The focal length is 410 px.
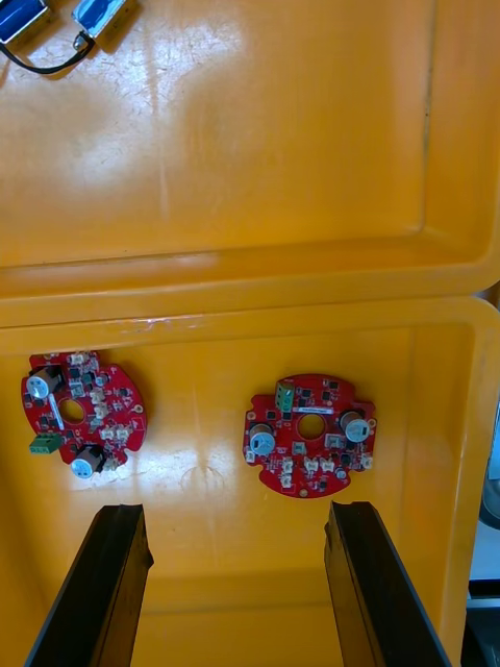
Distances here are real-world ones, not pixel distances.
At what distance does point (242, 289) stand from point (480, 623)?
0.373m

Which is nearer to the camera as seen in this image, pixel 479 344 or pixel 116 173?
pixel 479 344

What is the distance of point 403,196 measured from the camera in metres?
0.241

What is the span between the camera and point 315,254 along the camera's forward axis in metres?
0.227

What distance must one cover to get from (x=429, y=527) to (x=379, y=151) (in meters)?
0.240

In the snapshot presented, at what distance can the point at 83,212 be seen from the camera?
0.244m

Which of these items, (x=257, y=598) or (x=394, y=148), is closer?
(x=394, y=148)

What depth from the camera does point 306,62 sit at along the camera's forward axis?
8.60 inches

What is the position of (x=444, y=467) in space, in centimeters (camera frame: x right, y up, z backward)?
(12.1, -8.5, -24.1)

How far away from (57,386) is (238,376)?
0.119m

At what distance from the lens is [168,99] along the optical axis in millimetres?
225

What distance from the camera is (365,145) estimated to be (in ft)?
0.760

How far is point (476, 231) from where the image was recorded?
19.3cm

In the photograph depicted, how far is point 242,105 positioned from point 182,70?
0.120 ft

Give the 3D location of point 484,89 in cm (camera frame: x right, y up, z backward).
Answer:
(10.9, 10.4, -18.0)

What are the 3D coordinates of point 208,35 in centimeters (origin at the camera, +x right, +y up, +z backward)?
(-1.7, 15.2, -21.5)

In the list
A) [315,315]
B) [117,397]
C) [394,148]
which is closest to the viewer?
[315,315]

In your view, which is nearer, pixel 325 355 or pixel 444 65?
pixel 444 65

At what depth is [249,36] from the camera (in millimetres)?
215

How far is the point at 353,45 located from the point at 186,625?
0.437 m

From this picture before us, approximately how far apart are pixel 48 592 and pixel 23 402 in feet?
0.608

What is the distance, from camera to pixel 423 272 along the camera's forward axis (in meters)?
0.190

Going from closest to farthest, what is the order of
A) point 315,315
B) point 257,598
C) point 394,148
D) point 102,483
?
point 315,315
point 394,148
point 102,483
point 257,598
